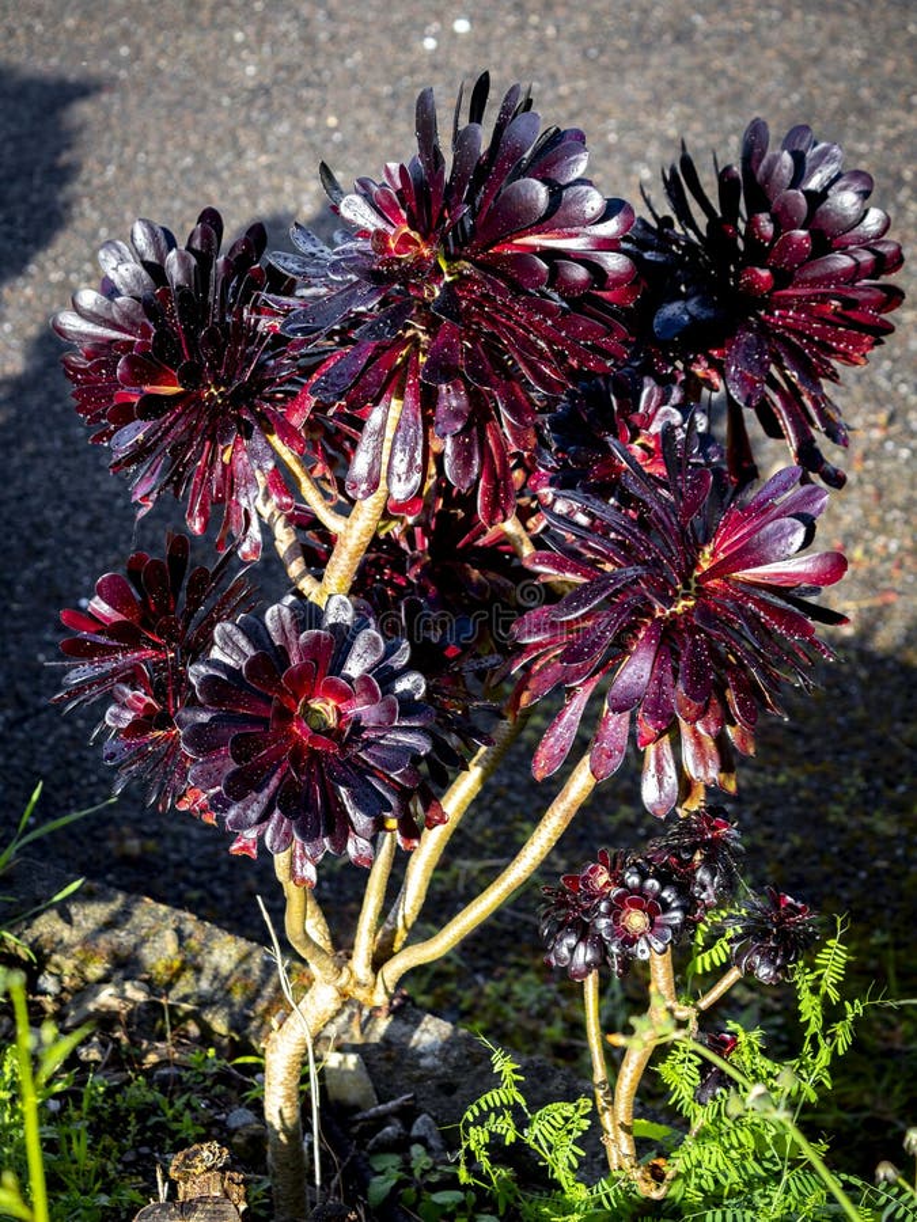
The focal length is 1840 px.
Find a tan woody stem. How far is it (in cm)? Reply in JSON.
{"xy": [442, 838], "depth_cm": 91.0}
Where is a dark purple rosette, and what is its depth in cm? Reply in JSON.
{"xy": [461, 298], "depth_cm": 73.7}
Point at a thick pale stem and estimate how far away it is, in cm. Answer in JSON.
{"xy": [499, 885], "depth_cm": 88.0}
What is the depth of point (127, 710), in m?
0.804
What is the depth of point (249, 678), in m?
0.736
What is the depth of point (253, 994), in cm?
105.7
